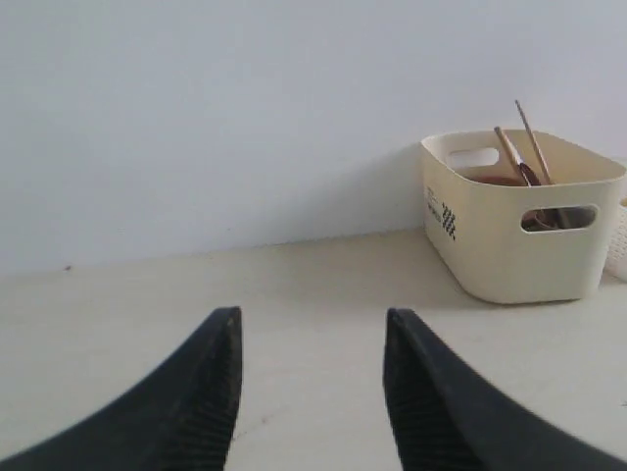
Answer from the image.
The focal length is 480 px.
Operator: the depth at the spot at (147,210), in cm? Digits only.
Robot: 68.2
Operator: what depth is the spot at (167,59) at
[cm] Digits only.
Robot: 60.9
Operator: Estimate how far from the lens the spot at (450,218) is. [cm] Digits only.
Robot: 58.3
